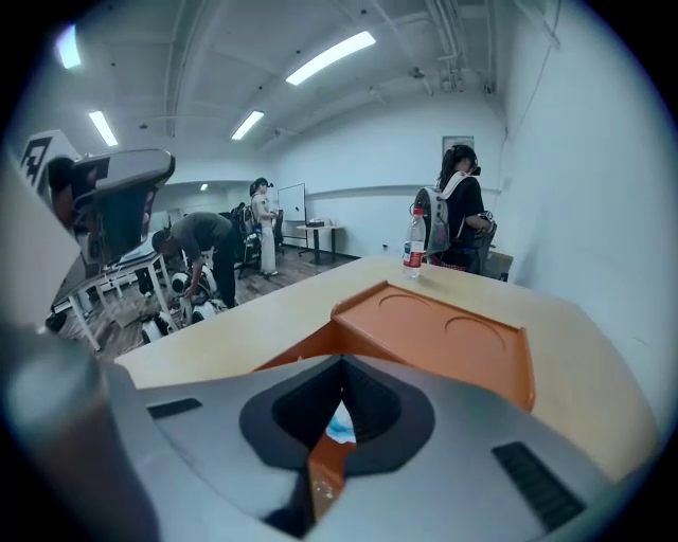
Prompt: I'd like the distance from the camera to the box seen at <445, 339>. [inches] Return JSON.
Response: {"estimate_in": 6.2}

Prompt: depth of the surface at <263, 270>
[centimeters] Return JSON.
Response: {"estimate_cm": 266.6}

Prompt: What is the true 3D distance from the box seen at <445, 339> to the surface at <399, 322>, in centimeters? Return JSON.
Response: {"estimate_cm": 5.9}

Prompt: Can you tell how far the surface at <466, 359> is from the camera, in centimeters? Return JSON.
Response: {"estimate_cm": 12.9}

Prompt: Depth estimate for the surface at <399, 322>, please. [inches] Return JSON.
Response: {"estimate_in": 7.6}

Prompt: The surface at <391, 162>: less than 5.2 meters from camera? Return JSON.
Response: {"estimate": true}

